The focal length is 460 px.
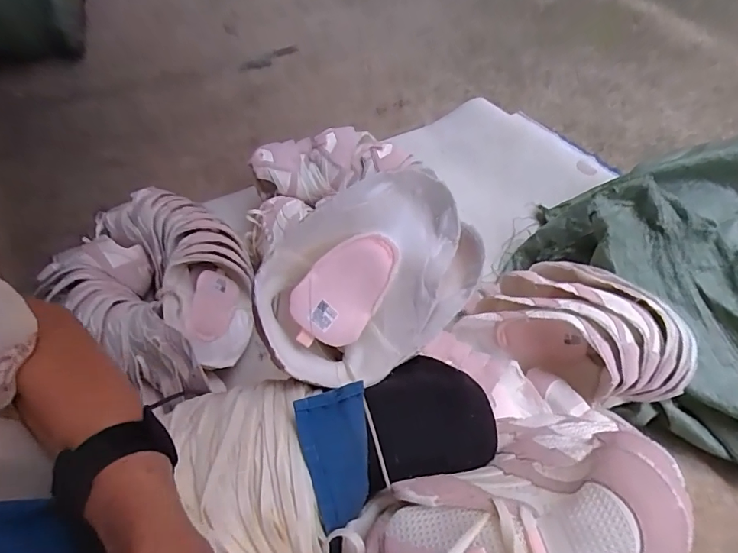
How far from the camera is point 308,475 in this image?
0.368 metres

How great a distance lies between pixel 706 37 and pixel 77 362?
189.8 cm

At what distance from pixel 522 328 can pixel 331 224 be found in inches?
15.24

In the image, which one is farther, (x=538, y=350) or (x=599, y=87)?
(x=599, y=87)

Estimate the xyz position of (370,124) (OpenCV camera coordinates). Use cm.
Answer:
(0.3, -43.8, 133.1)

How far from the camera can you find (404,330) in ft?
1.484

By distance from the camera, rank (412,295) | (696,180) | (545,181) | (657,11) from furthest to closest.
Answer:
(657,11) → (545,181) → (696,180) → (412,295)

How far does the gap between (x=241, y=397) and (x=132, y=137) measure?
120.4 centimetres

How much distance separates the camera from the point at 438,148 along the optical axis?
119.8 cm

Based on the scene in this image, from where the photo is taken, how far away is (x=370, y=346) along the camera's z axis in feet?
1.554

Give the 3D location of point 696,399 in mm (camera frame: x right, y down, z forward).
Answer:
(513, 192, 721)

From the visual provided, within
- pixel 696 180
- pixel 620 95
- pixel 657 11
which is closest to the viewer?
pixel 696 180

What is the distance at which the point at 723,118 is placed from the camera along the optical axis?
4.243ft

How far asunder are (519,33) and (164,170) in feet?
3.785

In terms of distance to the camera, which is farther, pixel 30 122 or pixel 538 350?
pixel 30 122

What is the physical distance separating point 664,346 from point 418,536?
471 mm

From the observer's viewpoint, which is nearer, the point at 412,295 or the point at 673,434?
the point at 412,295

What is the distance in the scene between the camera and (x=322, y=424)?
0.378 m

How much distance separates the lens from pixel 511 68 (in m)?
1.372

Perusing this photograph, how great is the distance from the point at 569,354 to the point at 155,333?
2.101 ft

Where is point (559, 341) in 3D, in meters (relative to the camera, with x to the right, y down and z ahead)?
(0.284, 0.097, 0.686)

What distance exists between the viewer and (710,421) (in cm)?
74.2

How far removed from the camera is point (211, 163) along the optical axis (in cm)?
128.0
